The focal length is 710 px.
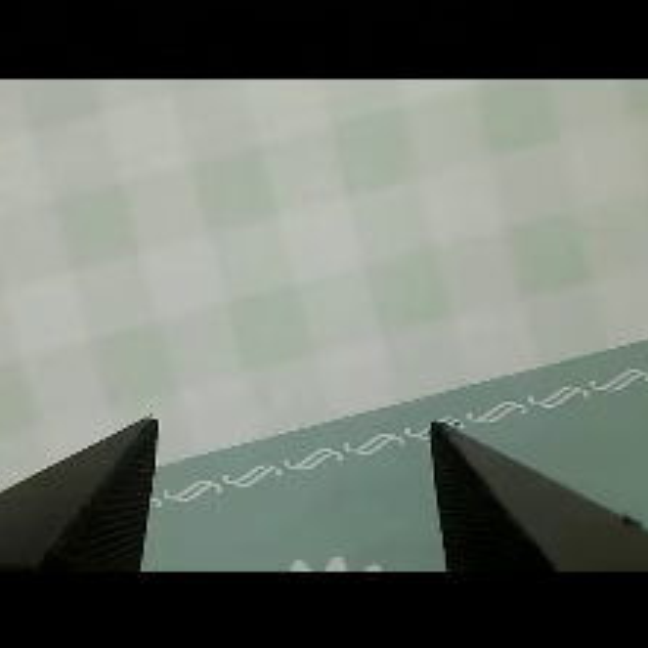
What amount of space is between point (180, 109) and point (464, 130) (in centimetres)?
15.2

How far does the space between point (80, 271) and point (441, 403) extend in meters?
0.209

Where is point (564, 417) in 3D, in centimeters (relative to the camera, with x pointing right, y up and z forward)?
(13.1, -5.1, 38.8)

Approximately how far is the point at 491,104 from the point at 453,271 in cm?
9.0

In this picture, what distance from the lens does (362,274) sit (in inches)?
15.06

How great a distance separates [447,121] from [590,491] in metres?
0.216

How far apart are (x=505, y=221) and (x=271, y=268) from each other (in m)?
0.128

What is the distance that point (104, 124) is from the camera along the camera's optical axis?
0.376 m

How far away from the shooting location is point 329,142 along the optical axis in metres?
0.378

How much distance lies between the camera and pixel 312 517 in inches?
15.29

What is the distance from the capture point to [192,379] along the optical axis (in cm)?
38.4

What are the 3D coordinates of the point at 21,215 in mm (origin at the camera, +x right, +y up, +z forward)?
(-164, 59, 378)

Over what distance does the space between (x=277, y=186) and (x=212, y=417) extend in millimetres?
131

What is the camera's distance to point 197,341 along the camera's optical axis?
38.3 centimetres

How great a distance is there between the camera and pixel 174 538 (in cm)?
38.9

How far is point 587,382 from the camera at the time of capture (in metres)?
0.387

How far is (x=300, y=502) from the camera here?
0.388 meters

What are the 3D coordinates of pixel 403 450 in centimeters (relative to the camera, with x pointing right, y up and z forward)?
(4.3, -6.9, 38.7)
